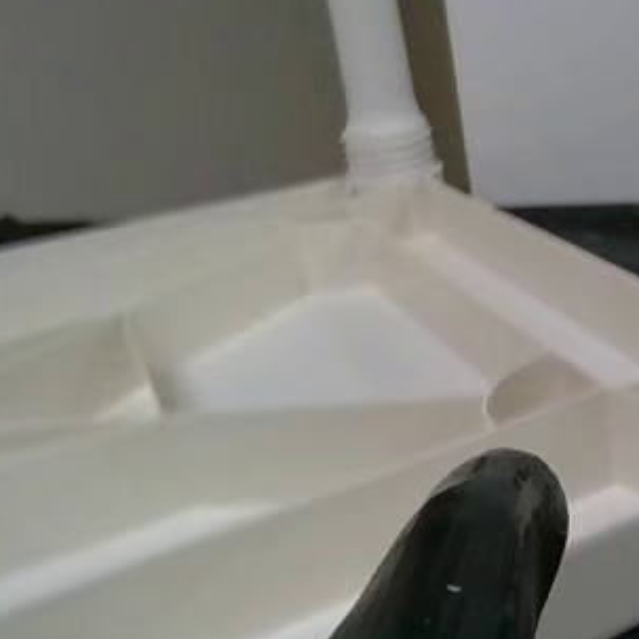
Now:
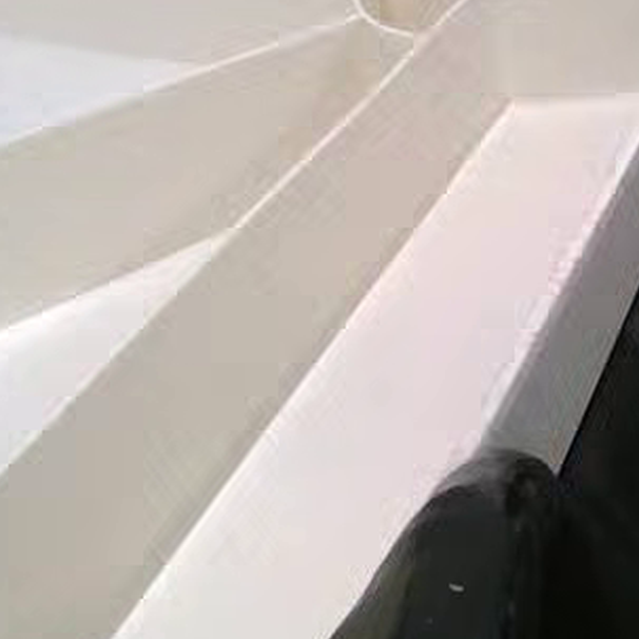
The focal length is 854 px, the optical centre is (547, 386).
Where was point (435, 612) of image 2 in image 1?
on the gripper
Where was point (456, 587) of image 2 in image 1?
on the gripper
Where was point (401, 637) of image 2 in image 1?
on the gripper
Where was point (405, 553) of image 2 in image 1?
on the gripper
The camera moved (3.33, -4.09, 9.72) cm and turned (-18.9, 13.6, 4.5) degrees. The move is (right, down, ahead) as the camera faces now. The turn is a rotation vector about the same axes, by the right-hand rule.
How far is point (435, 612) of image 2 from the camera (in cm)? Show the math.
Same point in image 1: it moves with the camera, so can't triangulate
Depth by eye ~ 6.3 cm
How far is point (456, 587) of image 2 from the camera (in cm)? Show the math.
Same point in image 1: it moves with the camera, so can't triangulate
Depth by eye ~ 6.6 cm
